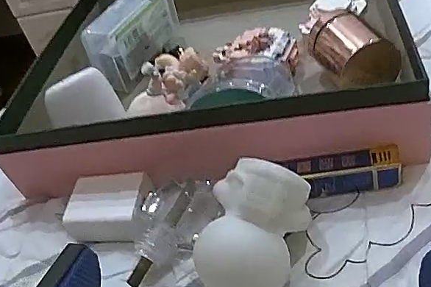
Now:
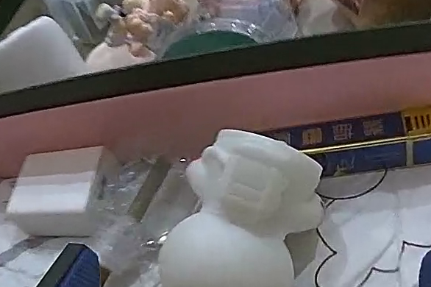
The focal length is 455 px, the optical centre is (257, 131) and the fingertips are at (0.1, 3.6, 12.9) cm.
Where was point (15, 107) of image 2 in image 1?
[67, 139]
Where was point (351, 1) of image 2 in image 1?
[335, 66]
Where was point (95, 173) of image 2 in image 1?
[138, 192]
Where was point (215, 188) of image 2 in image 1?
[236, 197]
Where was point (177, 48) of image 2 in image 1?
[203, 100]
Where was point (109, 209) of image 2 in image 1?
[150, 218]
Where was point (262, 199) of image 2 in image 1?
[270, 204]
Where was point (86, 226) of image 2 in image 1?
[132, 230]
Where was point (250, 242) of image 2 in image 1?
[261, 236]
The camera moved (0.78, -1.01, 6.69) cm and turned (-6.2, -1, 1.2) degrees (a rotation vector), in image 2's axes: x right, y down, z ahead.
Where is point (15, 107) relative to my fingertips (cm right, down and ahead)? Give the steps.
Same point in image 1: (67, 139)
Lens distortion: too large to triangulate
Estimated depth ≈ 19.1 cm
Right of the camera ≈ -11.3 cm
Down from the camera ≈ -1.1 cm
Offset = (right, down, depth) - fingertips = (-11.3, -1.1, 19.1) - (0.1, 3.6, 12.9) = (-11.4, -4.7, 6.2) cm
If I closed now, would that point be between the fingertips? no
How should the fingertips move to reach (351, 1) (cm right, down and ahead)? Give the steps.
Same point in image 1: (335, 66)
Lens distortion: too large to triangulate
Estimated depth ≈ 20.6 cm
Right of the camera ≈ 4.5 cm
Down from the camera ≈ -6.2 cm
Offset = (right, down, depth) - fingertips = (4.5, -6.2, 20.6) - (0.1, 3.6, 12.9) = (4.4, -9.8, 7.7) cm
If I closed now, would that point be between the fingertips? no
